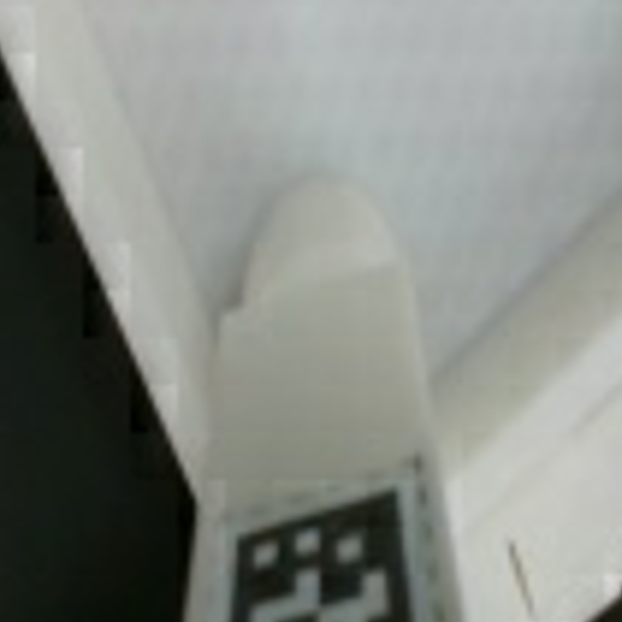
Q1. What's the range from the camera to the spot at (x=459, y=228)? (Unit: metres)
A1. 0.186

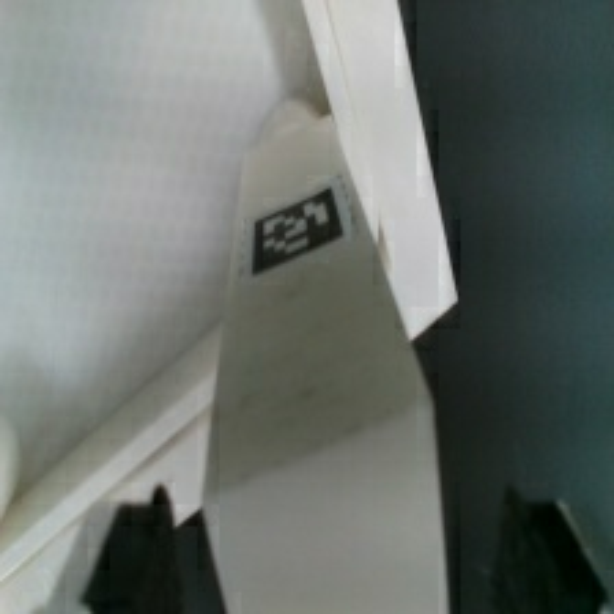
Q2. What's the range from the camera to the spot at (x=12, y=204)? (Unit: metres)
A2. 0.174

